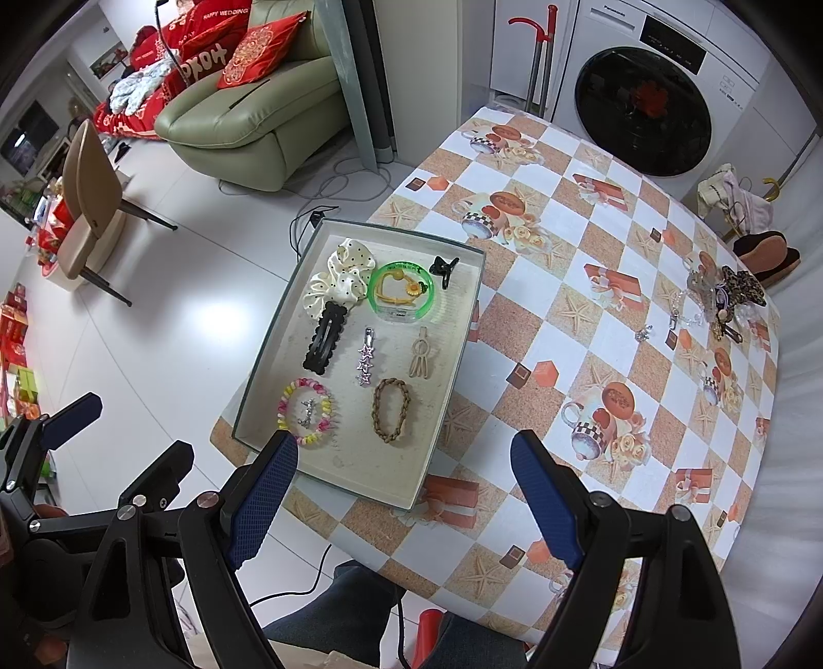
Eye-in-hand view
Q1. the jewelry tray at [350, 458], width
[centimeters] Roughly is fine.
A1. About 22 cm across.

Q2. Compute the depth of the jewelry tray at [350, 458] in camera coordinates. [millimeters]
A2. The depth is 320 mm.

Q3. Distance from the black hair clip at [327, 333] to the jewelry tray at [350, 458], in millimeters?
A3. Around 140 mm.

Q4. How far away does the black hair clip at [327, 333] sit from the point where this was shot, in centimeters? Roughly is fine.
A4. 35 cm or so.

